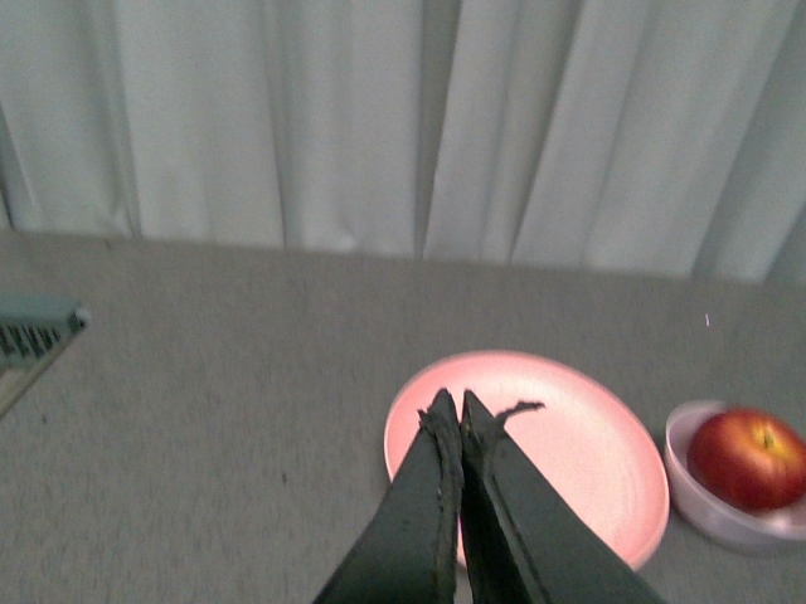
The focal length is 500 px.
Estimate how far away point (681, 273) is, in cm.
72.9
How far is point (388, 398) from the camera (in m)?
0.486
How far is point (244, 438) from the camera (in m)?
0.437
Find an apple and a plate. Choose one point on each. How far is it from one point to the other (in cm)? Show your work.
Apple: pixel (746, 456), depth ≈ 36.9 cm
Plate: pixel (586, 441), depth ≈ 44.7 cm
Gap across the image ≈ 9.1 cm
Depth gap = 44.7 − 36.9 = 7.8 cm
Distance = √(gap across the image² + depth gap²) = √(9.1² + 7.8²) = 12.0 cm
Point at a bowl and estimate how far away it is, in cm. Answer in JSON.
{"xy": [778, 529], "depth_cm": 35.6}
